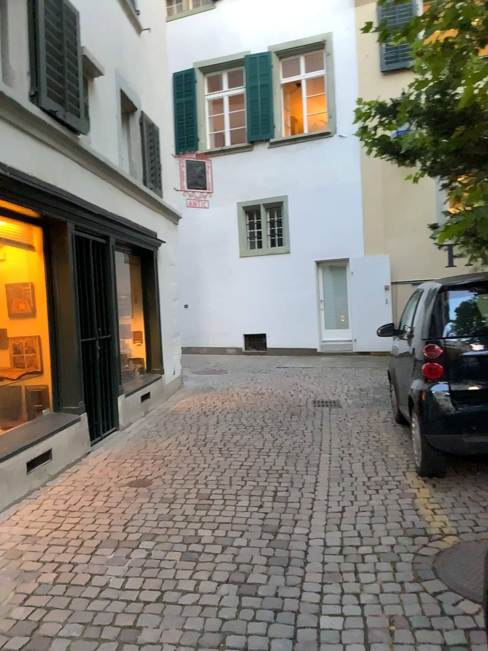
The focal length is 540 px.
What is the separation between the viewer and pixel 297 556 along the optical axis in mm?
2963

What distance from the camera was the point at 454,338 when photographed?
3.92 m

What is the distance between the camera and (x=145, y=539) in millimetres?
3199

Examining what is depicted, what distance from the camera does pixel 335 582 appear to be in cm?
269

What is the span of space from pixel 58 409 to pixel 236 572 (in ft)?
8.93

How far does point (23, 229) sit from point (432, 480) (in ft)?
12.5

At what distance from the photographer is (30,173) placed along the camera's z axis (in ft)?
13.5

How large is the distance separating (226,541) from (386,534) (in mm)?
939

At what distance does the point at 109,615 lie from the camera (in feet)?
8.00

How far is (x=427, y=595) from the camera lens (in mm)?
2514

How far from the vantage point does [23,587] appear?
8.76ft

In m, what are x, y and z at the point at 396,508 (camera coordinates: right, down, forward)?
(1.00, 1.24, 3.55)

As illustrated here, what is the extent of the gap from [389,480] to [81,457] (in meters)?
2.65

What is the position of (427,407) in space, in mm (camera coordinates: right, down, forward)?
(1334, 641, 3938)

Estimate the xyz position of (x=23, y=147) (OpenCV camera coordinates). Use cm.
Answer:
(-171, -133, 422)

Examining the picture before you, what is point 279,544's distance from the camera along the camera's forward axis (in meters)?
3.12
